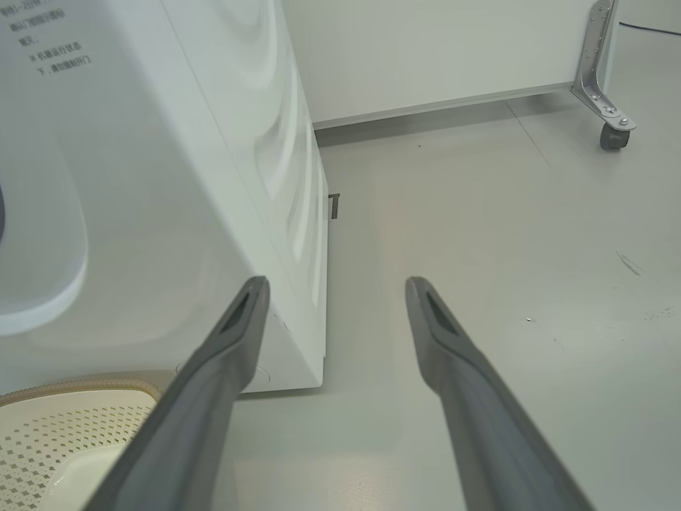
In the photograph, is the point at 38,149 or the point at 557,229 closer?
the point at 38,149

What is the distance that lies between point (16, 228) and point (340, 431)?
38.5cm

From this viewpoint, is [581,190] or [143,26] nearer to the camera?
[143,26]

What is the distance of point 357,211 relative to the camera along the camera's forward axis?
2.326 feet

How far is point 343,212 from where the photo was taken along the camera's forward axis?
0.715m

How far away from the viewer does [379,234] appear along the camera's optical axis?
0.655m

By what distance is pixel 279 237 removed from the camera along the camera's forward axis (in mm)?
344

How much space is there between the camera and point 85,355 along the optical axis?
1.135 ft

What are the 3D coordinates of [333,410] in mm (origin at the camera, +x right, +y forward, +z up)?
(-11, 438, -201)

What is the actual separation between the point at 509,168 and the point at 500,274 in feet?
0.906

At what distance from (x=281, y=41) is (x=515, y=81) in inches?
20.59

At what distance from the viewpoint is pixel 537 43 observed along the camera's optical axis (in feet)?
2.338

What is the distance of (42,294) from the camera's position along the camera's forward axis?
0.296 meters

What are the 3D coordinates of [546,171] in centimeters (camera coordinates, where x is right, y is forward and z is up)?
(38.8, 68.9, 16.0)

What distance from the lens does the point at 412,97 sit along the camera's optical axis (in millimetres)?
777

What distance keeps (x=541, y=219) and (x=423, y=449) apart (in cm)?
43.3

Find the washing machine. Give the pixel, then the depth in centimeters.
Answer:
(154, 177), 20.1 centimeters
